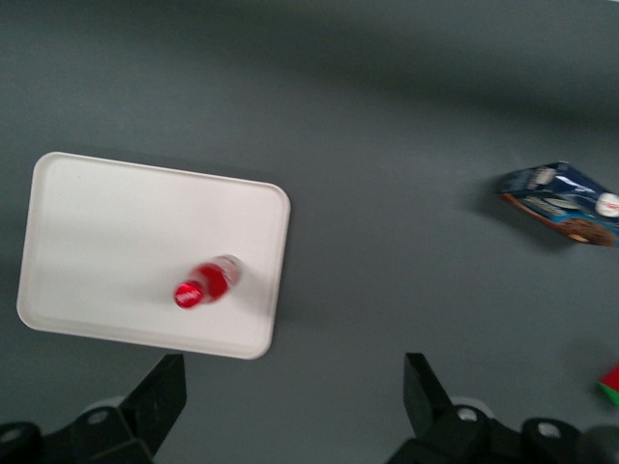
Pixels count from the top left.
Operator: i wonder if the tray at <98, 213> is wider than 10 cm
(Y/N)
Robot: Y
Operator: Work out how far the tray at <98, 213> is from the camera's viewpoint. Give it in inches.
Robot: 21.8
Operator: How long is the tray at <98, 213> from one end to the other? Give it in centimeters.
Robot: 38.5
